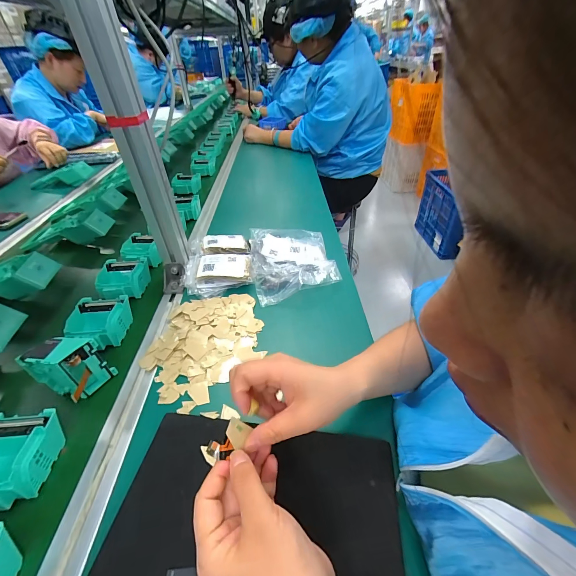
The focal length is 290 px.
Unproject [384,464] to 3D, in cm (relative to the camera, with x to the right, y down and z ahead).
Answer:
(9.6, 17.4, 28.6)

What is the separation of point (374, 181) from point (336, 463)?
1216 mm

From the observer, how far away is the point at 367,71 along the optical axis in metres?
0.98

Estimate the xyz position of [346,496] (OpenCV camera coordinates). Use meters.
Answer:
(0.054, 0.194, 0.270)

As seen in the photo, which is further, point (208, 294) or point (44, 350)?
point (208, 294)

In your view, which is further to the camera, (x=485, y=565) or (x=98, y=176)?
(x=98, y=176)

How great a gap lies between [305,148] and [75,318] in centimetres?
97.2

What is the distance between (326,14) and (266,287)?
3.156ft

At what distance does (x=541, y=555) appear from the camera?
0.12 meters

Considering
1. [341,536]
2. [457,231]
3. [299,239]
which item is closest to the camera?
[341,536]

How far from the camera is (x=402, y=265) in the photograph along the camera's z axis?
204.6 centimetres

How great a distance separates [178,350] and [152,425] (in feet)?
0.33

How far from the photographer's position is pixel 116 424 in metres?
0.34

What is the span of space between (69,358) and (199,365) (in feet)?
0.47

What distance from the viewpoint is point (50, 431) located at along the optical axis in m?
0.31

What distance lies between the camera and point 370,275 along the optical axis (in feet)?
6.53

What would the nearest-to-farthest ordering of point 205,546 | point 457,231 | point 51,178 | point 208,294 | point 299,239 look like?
point 205,546 < point 208,294 < point 299,239 < point 51,178 < point 457,231

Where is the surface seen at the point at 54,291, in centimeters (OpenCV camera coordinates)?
(-43.1, 0.6, 53.4)

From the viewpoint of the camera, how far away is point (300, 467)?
0.29m

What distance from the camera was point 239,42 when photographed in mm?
1560

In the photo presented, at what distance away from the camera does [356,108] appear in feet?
3.36

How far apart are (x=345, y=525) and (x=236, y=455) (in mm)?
123

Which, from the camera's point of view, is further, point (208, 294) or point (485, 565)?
point (208, 294)
